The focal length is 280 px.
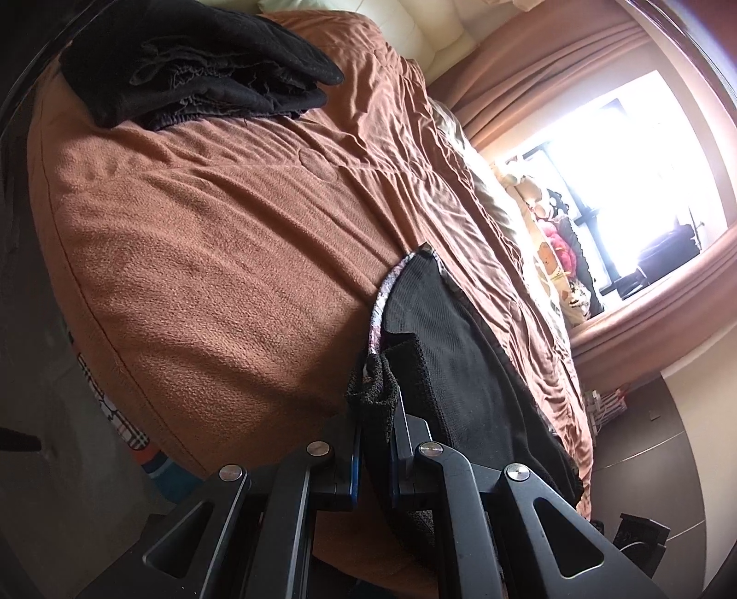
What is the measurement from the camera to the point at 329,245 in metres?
0.22

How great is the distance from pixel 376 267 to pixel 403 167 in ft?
1.25

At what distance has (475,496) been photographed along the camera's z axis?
0.06m

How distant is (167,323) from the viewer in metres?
0.11

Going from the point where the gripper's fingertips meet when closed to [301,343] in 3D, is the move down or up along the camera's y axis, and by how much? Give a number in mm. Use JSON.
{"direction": "up", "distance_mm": 22}

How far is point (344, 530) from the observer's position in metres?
0.12

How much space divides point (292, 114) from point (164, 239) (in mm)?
282

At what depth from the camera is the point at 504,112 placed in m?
1.14

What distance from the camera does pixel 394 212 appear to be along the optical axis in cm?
36.3

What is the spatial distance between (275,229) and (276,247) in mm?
18

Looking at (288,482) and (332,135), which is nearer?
(288,482)

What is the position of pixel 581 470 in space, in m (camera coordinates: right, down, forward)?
(0.688, 0.485, 0.628)

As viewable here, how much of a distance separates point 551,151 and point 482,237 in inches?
85.46

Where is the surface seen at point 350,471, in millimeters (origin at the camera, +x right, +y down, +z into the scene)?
(-5, 43, 72)

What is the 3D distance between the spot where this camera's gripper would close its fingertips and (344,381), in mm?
42

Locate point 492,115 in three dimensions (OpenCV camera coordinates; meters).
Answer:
(0.695, -1.158, 1.174)

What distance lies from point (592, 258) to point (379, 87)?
2.62 metres

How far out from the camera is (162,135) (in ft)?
0.45

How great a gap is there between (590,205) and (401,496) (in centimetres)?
287.3

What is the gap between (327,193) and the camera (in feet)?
0.90

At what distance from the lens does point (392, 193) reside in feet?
1.26

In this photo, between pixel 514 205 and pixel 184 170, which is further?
pixel 514 205

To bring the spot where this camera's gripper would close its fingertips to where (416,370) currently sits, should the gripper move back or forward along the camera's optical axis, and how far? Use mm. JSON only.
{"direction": "forward", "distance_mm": 25}

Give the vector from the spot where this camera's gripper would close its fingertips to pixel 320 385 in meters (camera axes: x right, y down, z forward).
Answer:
(-0.028, 0.002, 0.026)

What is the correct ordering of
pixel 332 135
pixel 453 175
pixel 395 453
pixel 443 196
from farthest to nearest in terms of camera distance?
pixel 453 175
pixel 443 196
pixel 332 135
pixel 395 453

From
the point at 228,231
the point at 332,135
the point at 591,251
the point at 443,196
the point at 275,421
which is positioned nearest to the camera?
the point at 275,421

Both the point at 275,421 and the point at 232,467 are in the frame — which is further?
the point at 275,421
